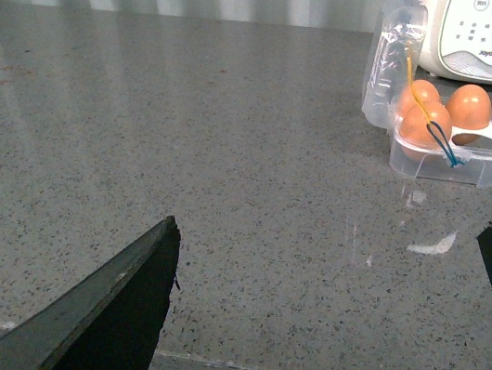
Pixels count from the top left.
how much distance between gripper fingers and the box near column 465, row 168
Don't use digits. Twenty-six centimetres.
